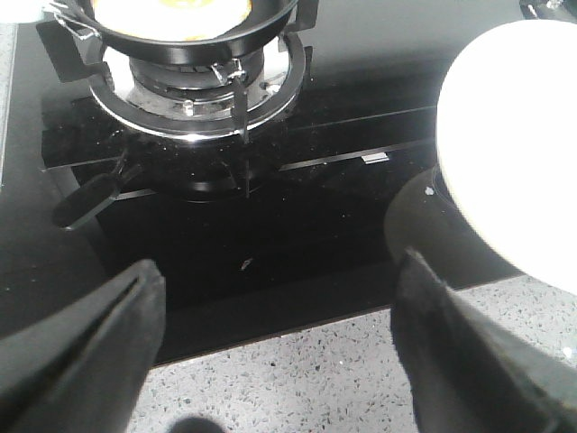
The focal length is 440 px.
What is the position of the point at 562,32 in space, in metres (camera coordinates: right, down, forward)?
(0.186, -0.111, 0.303)

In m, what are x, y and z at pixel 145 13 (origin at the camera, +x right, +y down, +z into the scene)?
(-0.097, -0.123, 0.300)

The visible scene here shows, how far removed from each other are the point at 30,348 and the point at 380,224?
247 mm

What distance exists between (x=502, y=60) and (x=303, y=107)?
145mm

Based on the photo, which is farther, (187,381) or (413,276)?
(187,381)

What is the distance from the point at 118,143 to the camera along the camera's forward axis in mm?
323

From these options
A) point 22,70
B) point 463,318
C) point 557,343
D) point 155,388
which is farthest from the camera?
point 22,70

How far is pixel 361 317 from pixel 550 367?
19.7 centimetres

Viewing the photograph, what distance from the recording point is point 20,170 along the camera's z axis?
305 mm

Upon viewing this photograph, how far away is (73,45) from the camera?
31.7cm

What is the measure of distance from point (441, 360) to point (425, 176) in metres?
0.247

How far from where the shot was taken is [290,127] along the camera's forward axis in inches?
13.48

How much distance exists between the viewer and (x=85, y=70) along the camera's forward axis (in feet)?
1.112

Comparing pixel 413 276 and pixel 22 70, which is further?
pixel 22 70

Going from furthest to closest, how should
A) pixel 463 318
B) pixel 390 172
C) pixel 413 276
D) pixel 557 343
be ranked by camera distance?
pixel 390 172
pixel 557 343
pixel 413 276
pixel 463 318

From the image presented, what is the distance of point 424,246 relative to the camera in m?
0.286

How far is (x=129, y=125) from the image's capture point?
33.0 cm

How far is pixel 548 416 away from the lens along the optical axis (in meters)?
0.060

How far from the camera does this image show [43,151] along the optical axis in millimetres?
316

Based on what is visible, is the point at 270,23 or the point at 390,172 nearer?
the point at 270,23

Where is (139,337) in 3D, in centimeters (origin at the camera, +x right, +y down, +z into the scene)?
(-3.2, 3.0, 9.6)

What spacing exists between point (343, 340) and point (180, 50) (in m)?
0.195

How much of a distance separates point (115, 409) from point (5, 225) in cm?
24.1
